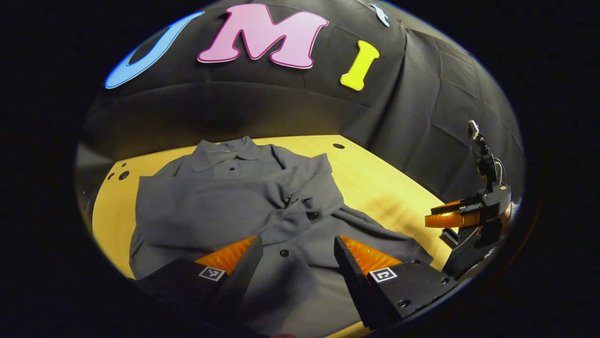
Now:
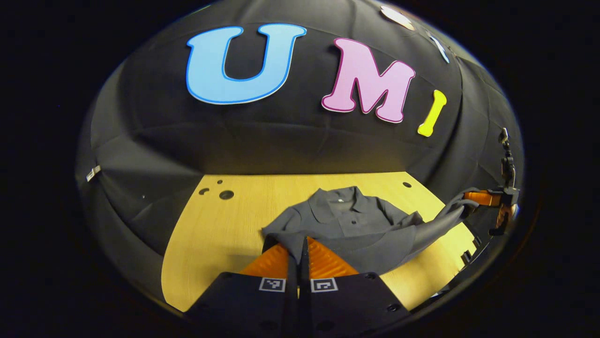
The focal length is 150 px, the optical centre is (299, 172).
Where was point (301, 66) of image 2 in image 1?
[184, 33]
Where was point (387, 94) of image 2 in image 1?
[285, 39]
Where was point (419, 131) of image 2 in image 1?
[342, 81]
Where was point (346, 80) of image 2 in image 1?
[229, 34]
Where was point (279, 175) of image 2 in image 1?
[175, 149]
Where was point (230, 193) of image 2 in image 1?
[127, 173]
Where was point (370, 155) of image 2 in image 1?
[276, 111]
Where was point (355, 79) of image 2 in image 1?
[240, 30]
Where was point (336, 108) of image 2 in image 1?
[214, 59]
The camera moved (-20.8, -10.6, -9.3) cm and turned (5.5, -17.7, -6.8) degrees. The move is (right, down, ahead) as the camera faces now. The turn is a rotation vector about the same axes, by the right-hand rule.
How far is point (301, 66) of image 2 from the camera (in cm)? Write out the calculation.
In image 1: (184, 33)
Lens distortion: too large to triangulate
Depth by eye ≈ 30.8 cm
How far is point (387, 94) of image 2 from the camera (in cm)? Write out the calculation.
In image 1: (285, 39)
Lens distortion: too large to triangulate
Depth by eye ≈ 38.2 cm
